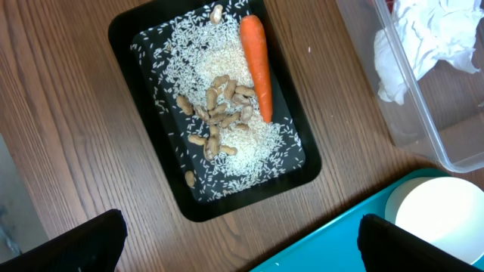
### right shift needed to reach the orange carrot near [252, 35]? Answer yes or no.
yes

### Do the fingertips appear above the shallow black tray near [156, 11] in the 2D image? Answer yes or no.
no

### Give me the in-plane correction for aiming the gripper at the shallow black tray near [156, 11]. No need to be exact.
0.11 metres to the left; 0.08 metres up

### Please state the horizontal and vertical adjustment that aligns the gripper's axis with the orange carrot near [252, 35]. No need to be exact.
0.01 metres to the right; 0.05 metres up

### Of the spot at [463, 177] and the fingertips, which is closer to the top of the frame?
the spot at [463, 177]

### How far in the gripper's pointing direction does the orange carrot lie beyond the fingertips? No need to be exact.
0.25 metres

